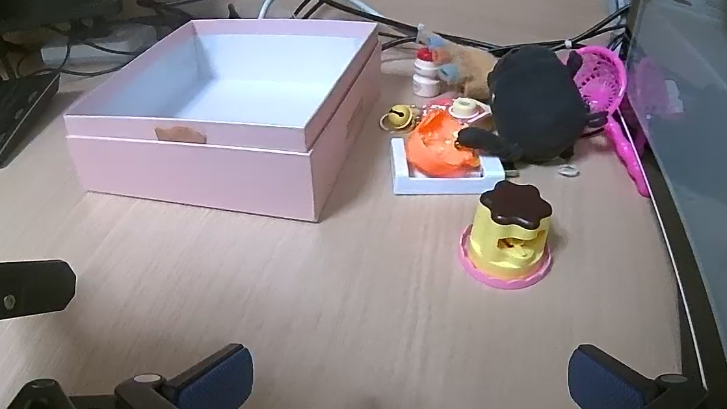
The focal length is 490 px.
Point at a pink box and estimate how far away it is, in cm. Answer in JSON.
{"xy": [244, 150], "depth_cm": 27.1}
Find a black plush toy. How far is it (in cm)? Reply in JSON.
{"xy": [540, 115], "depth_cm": 33.0}
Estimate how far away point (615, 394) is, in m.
0.100
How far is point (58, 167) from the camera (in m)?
0.339
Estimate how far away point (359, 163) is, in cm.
35.2
